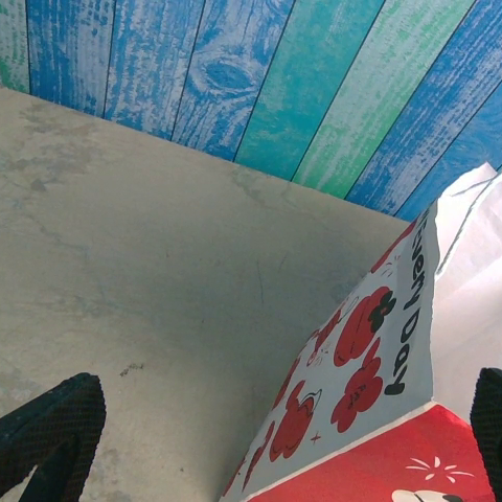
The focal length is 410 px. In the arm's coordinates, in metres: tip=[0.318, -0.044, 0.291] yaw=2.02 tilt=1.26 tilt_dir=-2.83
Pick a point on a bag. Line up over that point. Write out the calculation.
Bag: pixel (388, 357)
Going straight down, the gripper lands: below the picture
Error right in the picture ≈ 0.070 m
Error up in the picture ≈ 0.050 m
Picture right, in the arm's axes = (cos(yaw), sin(yaw)) = (cos(2.02), sin(2.02)) = (-0.434, 0.901)
Picture up, in the arm's axes = (-sin(yaw), cos(yaw)) = (-0.901, -0.434)
Move = error right × picture right + error up × picture up = 0.070 × (-0.434, 0.901) + 0.050 × (-0.901, -0.434) = (-0.075, 0.041) m
Target = tip + move = (0.318, -0.044) + (-0.075, 0.041) = (0.243, -0.003) m
Length of the move = √((-0.075)² + 0.041²) = 0.085 m
Already lined up (within 0.02 m)? 0.085 ≥ 0.02, so no
